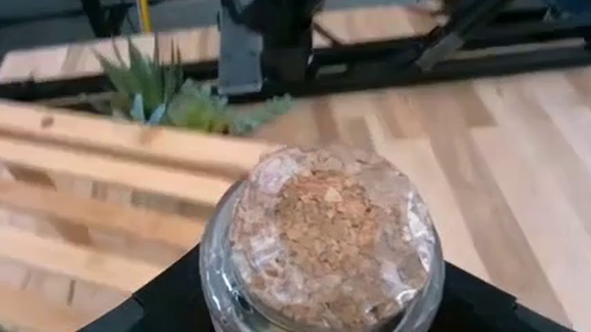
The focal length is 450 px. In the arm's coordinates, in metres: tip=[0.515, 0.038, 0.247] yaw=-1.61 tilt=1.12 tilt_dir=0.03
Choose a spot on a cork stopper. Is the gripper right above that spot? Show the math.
Cork stopper: pixel (321, 269)
Going straight down, the gripper lands at: (298, 269)
Gap right in the image: about 0.004 m
Gap up in the image: about -0.024 m
Image right, in the arm's axes = (cos(yaw), sin(yaw)) = (cos(-1.61), sin(-1.61)) = (-0.039, -0.999)
Image up, in the arm's axes = (-sin(yaw), cos(yaw)) = (0.999, -0.039)
Move = gap right * image right + gap up * image up = 0.004 * (-0.039, -0.999) + (-0.024) * (0.999, -0.039) = (-0.024, -0.003) m
New position = tip + move = (0.515, 0.038) + (-0.024, -0.003) = (0.491, 0.035) m
Distance to move = sqrt((-0.024)^2 + (-0.003)^2) = 0.024 m
Lined up (within 0.02 m)? 0.024 >= 0.02, so no
